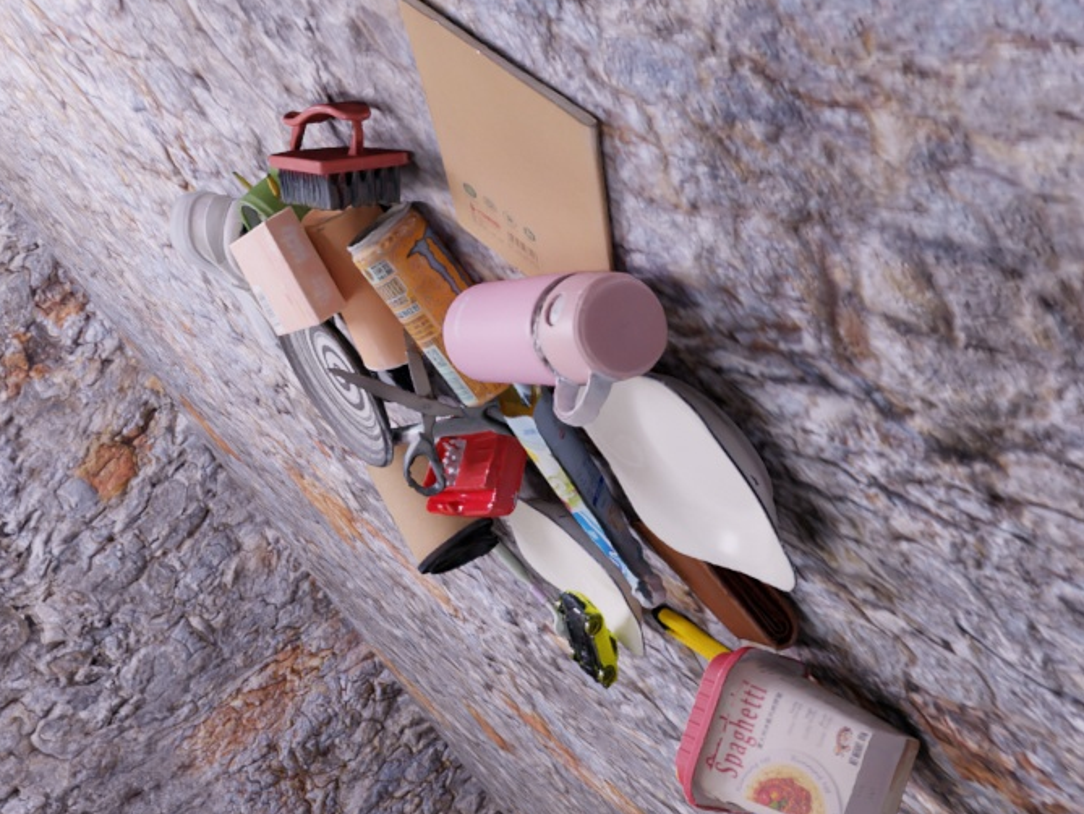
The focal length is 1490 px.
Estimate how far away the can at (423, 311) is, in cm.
105.0
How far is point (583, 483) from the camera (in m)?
1.07
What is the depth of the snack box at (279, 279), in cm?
113.4
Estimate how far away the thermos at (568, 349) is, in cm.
86.8
